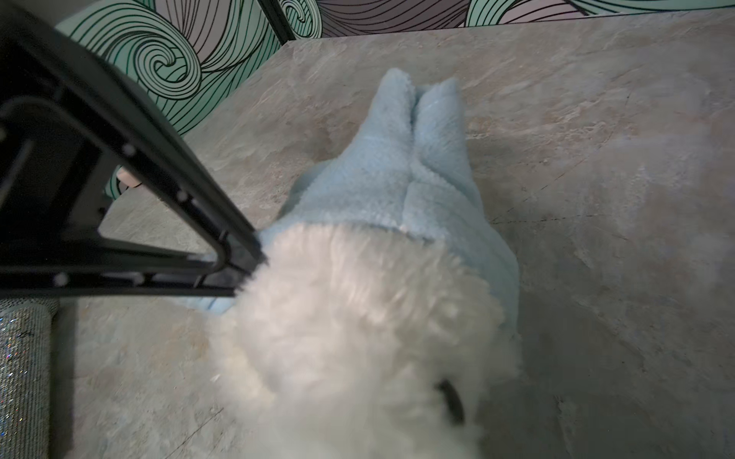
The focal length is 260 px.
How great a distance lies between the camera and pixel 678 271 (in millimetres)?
151

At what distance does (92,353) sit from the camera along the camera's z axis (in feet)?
0.892

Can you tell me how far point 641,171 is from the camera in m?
0.188

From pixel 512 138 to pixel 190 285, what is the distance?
10.36 inches

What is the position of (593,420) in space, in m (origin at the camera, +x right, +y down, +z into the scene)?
(0.109, 0.093, 0.131)

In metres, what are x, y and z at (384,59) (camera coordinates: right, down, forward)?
(0.010, -0.245, 0.407)

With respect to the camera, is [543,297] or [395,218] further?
[543,297]

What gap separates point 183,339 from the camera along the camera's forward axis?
242 mm

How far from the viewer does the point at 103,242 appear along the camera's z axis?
0.086m

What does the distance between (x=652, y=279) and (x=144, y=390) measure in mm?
390

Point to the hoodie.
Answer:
(406,179)

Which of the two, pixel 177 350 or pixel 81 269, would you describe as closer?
pixel 81 269

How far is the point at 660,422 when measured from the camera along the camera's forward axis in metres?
0.123

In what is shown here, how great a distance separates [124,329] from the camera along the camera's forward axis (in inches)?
10.83

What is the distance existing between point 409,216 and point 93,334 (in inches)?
16.03

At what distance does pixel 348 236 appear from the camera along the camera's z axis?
0.214 ft

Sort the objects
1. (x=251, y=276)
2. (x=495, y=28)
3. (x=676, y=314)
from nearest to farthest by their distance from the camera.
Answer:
(x=251, y=276) → (x=676, y=314) → (x=495, y=28)

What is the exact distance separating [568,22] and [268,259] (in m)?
0.422
